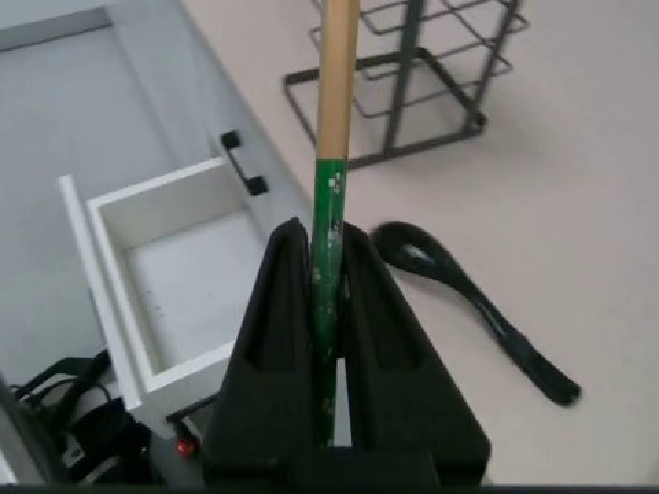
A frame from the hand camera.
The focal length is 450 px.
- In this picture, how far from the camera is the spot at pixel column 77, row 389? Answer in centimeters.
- That's 77.2 cm.
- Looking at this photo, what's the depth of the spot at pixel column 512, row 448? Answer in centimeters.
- It's roughly 27.8 cm from the lens.
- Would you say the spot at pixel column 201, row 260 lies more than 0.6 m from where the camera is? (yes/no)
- yes
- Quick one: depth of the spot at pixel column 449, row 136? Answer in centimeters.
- It's about 40.2 cm away.
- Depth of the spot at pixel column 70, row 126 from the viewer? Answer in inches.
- Close to 55.2 in.
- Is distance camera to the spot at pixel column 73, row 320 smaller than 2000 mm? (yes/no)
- yes
